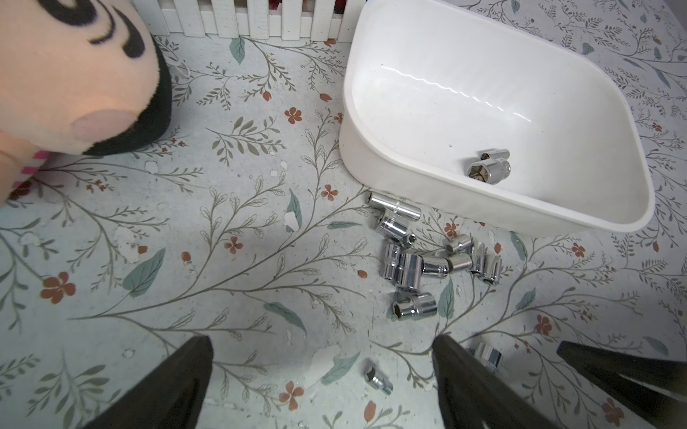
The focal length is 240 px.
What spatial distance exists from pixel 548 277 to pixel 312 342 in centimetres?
21.2

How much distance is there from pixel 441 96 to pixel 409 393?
25.4cm

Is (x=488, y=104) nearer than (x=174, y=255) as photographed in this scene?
No

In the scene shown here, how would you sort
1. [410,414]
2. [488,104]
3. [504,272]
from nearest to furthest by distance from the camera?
[410,414]
[504,272]
[488,104]

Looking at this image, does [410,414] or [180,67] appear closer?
[410,414]

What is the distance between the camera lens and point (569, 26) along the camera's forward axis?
0.34m

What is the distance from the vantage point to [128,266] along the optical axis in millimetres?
163

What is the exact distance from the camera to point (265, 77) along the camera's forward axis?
0.756 ft

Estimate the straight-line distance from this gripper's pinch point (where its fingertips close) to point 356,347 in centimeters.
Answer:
8.7

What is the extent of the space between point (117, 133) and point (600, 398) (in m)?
0.38

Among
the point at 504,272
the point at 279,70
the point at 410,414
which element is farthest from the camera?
the point at 279,70

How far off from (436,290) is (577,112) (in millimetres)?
235

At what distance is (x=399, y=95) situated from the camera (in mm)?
242

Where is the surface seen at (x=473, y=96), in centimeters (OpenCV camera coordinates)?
(15.7, -11.7, 25.8)

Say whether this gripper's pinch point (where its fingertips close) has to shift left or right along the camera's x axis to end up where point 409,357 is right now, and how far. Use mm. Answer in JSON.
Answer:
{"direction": "right", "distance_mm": 59}

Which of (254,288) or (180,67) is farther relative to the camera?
(180,67)

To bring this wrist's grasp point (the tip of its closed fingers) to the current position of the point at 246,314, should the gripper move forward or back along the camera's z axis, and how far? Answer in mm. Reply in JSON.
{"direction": "forward", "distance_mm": 70}

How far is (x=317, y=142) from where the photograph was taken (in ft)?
0.71

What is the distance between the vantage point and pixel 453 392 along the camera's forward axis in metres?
0.08

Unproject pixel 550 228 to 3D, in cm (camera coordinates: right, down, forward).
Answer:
(17.2, 1.2, 18.4)

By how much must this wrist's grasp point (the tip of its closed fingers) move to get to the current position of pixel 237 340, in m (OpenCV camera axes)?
(-0.059, 0.029, 0.064)

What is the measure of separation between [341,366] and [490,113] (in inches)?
10.74

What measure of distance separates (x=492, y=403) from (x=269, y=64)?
0.27 m

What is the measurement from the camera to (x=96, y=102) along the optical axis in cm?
12.0

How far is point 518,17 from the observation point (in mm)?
328

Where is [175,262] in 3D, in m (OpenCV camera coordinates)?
(-0.106, 0.033, 0.168)

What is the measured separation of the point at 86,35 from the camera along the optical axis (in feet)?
0.38
